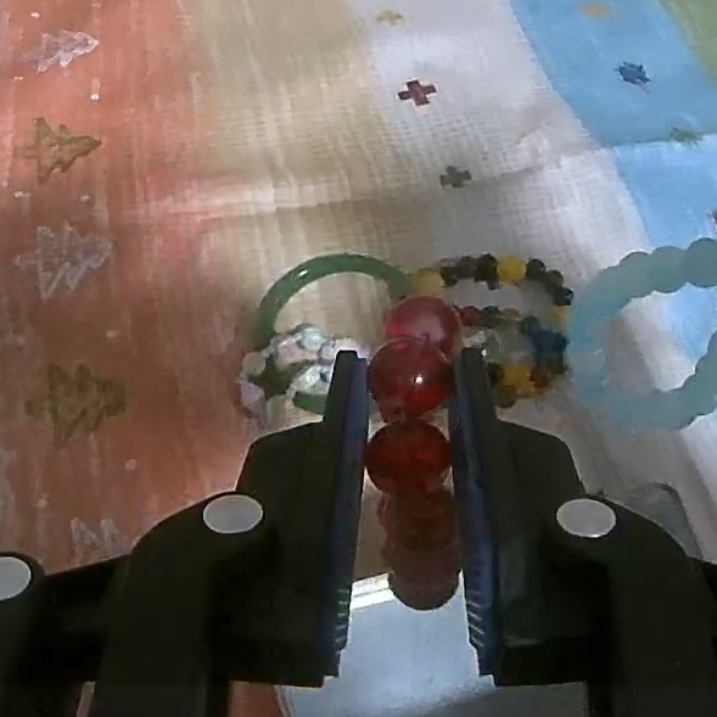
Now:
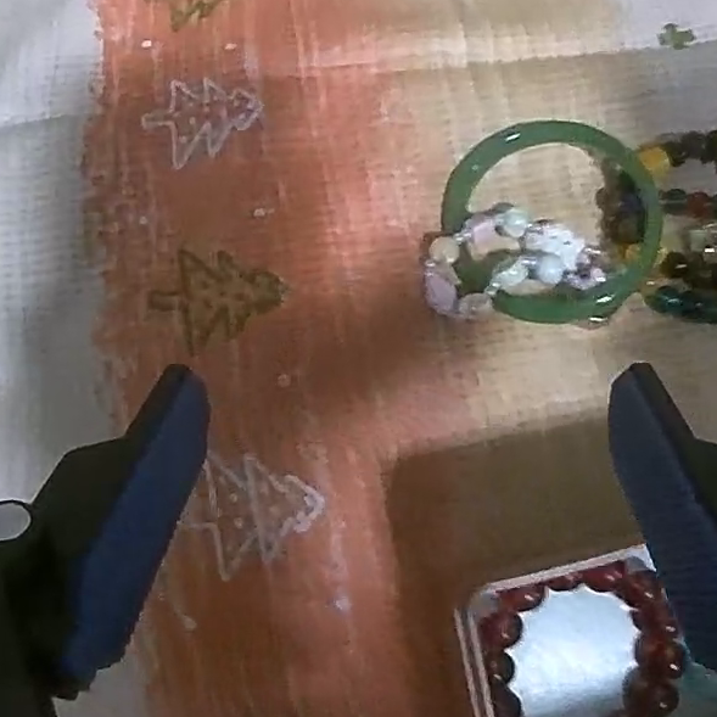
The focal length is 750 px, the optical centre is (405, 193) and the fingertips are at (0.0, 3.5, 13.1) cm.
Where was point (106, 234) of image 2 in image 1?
out of view
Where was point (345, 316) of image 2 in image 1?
[177, 416]
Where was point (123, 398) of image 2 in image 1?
[9, 483]
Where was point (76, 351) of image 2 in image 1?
out of view
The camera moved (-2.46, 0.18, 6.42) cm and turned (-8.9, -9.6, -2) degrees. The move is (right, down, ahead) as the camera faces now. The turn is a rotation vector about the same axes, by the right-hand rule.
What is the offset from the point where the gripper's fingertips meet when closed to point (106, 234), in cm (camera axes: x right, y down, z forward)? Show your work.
In image 1: out of view, so can't triangulate
Estimated depth ≈ 23.5 cm
Right of the camera ≈ -9.9 cm
Down from the camera ≈ 1.4 cm
From the fingertips = (right, down, depth) - fingertips = (-9.9, 1.4, 23.5) - (0.0, 3.5, 13.1) = (-9.9, -2.1, 10.4) cm
Is that point where the fingertips would close? no
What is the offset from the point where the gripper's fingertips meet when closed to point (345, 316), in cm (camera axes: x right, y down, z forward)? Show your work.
In image 1: (177, 416)
Lens distortion: too large to triangulate
Estimated depth ≈ 23.1 cm
Right of the camera = (x - centre x) · depth / focal length = (345 - 405) · 23.1 / 750 = -1.8 cm
Down from the camera = (y - centre y) · depth / focal length = (316 - 193) · 23.1 / 750 = 3.8 cm
From the fingertips = (right, down, depth) - fingertips = (-1.8, 3.8, 23.1) - (0.0, 3.5, 13.1) = (-1.8, 0.3, 10.0) cm
Is that point where the fingertips would close? no
